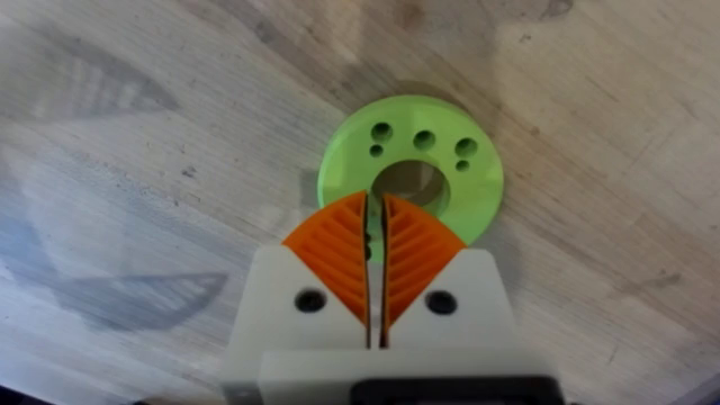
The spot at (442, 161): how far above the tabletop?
2.4cm
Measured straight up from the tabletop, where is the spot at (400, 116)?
2.4cm
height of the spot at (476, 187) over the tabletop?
2.5cm
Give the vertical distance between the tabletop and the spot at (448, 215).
2.6cm
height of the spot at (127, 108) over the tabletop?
0.0cm
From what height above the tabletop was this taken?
19.5cm
